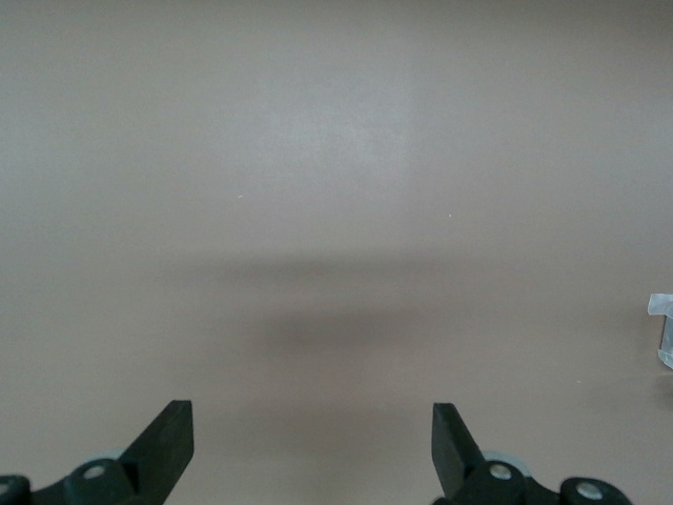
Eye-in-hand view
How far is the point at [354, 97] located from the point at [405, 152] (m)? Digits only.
0.09
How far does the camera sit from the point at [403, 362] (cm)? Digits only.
57
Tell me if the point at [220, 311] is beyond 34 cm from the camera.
yes
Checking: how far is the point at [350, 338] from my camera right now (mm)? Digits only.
562
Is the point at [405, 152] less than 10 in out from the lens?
no
